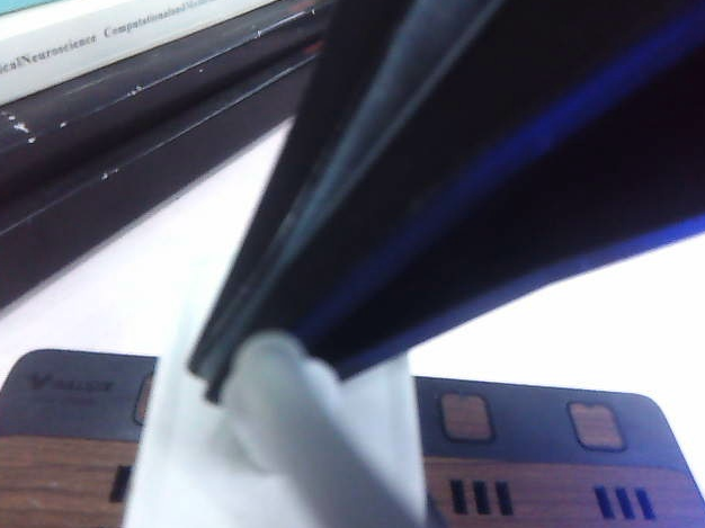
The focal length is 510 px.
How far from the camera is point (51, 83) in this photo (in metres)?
0.197

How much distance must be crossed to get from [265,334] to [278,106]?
0.777ft

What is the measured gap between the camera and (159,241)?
0.221 meters

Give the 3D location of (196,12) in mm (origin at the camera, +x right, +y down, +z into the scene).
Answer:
(-73, -118, 243)

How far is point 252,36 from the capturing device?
0.851 ft

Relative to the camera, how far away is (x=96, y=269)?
0.677 ft

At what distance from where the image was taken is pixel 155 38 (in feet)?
0.750

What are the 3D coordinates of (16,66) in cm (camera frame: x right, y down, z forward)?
(-11.8, -7.0, 18.2)

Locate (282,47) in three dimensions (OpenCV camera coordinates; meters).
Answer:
(-0.038, -0.118, 0.280)

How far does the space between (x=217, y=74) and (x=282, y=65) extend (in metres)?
0.046

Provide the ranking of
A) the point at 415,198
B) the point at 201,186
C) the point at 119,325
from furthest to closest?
the point at 201,186 > the point at 119,325 > the point at 415,198

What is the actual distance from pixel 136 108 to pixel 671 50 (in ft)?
0.680

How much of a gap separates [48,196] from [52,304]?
4.0 centimetres

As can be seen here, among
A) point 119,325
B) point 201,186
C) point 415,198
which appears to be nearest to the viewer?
point 415,198

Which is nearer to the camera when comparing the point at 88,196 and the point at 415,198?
the point at 415,198

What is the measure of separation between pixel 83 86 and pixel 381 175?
184mm

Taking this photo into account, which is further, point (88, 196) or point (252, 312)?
point (88, 196)

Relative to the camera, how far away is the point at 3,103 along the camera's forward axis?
18.5cm

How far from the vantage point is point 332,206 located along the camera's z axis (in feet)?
0.220

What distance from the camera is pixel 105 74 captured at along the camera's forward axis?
0.686 feet

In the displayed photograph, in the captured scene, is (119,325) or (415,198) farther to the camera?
(119,325)

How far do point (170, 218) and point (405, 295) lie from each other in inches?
7.21

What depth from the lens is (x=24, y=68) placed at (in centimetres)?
18.5
